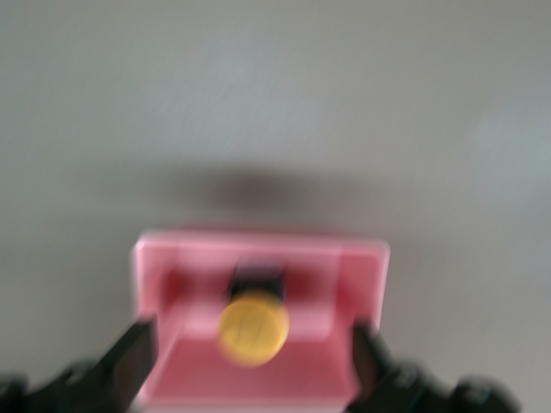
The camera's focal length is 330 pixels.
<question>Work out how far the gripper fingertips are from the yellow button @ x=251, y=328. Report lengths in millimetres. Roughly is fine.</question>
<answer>22 mm</answer>
